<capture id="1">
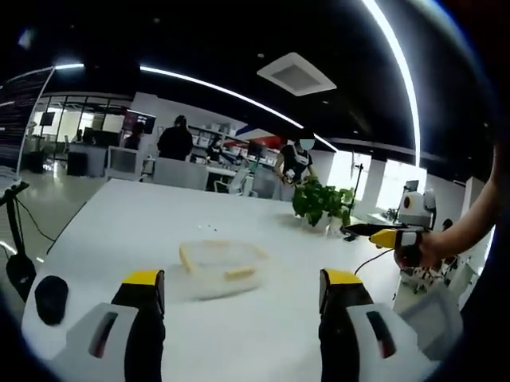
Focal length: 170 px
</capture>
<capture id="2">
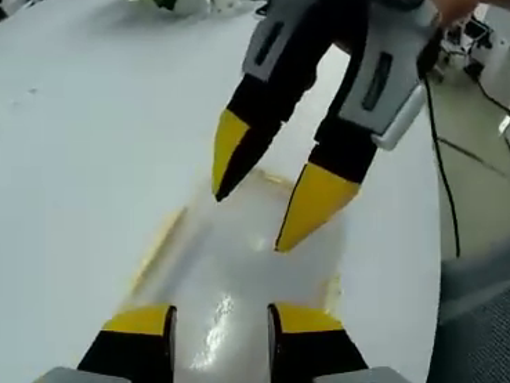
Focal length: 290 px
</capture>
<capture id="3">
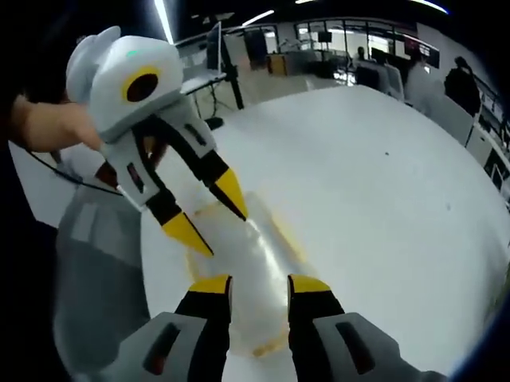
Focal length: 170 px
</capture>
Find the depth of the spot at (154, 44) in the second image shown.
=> Looks like 0.47 metres.
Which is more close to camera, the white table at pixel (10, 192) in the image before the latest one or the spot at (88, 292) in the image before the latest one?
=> The spot at (88, 292) in the image before the latest one sits closer.
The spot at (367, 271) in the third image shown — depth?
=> The camera is 0.18 metres from the spot at (367, 271) in the third image shown.
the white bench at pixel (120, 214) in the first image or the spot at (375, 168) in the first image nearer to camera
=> The closer one is the white bench at pixel (120, 214) in the first image.
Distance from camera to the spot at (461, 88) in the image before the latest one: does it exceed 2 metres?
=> Yes.
